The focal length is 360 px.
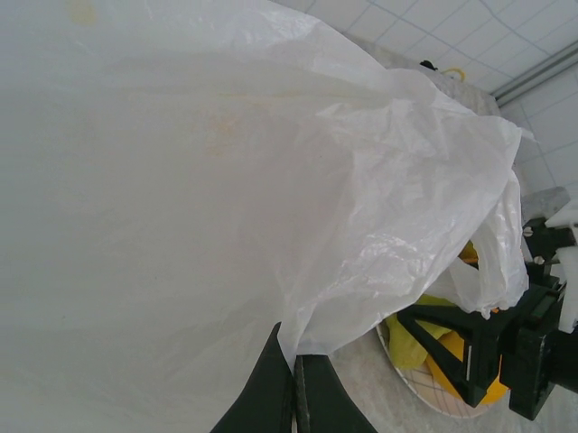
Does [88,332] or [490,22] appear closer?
[88,332]

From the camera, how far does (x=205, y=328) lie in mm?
258

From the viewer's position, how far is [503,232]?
167 millimetres

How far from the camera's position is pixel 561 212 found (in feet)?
0.691

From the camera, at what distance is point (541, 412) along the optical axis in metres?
0.453

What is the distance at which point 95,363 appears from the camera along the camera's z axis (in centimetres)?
21.7

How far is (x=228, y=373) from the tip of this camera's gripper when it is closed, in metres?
0.183

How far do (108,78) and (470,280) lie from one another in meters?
0.301

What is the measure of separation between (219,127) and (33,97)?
13.7cm

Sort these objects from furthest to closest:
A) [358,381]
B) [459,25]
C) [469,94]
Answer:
1. [469,94]
2. [459,25]
3. [358,381]

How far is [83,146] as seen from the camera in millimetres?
257

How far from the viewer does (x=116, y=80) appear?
28.8 centimetres

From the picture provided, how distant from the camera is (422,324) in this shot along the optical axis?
0.285 m

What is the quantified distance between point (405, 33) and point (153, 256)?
20.73 inches

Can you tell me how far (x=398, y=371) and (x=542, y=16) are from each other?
62.0 centimetres

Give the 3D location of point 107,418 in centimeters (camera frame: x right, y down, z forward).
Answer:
(-10.9, 12.1, 21.2)

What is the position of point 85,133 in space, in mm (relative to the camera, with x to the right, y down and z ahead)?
(-150, -63, 260)

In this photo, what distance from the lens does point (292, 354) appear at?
0.073 meters

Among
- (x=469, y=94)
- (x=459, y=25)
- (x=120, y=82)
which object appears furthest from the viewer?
(x=469, y=94)

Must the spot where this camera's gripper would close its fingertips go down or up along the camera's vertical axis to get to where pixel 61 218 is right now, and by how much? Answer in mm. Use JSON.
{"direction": "up", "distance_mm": 32}

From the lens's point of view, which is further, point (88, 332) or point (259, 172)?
point (259, 172)

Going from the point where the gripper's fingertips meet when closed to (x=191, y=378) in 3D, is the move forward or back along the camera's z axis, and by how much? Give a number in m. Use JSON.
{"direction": "forward", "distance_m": 0.146}

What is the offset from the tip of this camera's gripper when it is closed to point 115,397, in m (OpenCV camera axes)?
(-0.108, 0.078, 0.121)

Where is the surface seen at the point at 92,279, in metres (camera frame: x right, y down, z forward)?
(-0.129, 0.040, 0.231)

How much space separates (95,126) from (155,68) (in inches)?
3.06

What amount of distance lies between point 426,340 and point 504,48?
61.5cm

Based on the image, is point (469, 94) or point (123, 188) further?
point (469, 94)
